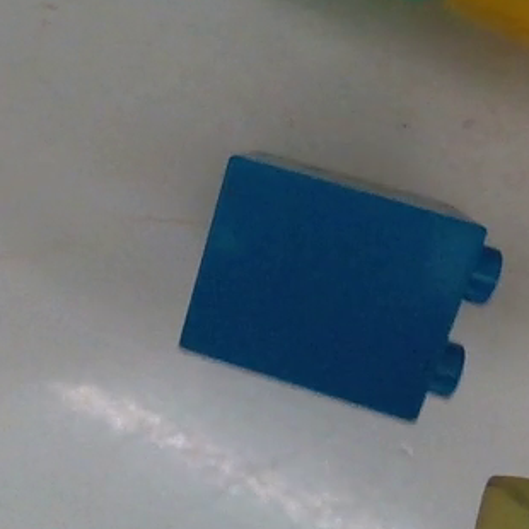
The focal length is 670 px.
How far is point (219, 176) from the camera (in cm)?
13.2
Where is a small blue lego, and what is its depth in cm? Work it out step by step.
Pixel: (335, 280)
Opposite edges: (206, 243), (453, 322)
Span in pixels = sqrt((453 - 206)^2 + (322 - 243)^2) = 259 px
Actual span: about 3.8 cm
Depth = focal length * actual span / span in pixels = 670 * 3.8 / 259 = 9.8 cm
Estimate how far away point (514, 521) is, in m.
0.084
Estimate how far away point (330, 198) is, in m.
0.098
